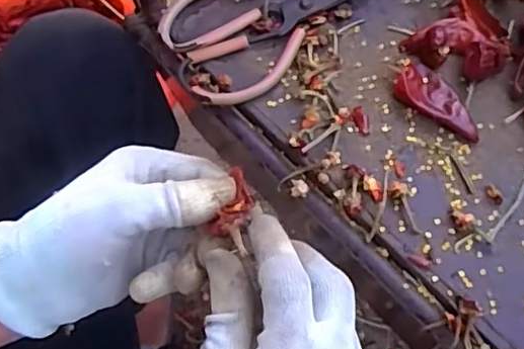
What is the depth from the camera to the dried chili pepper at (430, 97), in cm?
43.7
